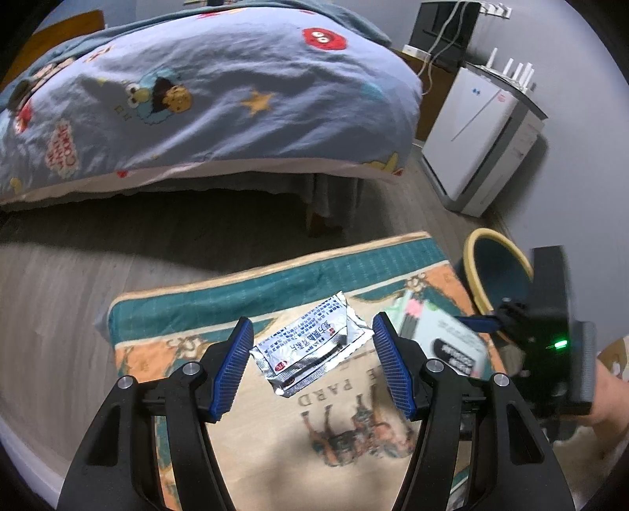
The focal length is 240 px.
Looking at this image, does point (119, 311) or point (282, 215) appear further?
point (282, 215)

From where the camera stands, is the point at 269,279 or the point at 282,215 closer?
the point at 269,279

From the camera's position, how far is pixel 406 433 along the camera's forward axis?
0.726 ft

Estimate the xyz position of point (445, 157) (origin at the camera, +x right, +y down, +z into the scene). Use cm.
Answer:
(56.7, -44.6, 87.3)

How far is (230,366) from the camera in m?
0.080

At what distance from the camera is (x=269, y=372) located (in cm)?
11.0

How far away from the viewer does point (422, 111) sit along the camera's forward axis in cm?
109.4

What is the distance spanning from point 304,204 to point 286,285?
0.471 meters

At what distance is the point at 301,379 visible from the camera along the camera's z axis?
0.107 meters

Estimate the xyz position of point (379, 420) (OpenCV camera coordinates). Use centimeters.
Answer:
(7.5, 18.8, 23.0)

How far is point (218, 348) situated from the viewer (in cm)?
8.5

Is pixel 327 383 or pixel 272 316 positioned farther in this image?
pixel 272 316

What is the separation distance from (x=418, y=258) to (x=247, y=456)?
0.371 meters

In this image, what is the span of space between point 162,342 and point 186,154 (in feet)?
1.055

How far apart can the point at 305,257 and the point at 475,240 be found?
1.098ft

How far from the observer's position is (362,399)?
0.243m

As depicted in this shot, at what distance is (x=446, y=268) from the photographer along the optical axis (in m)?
0.372
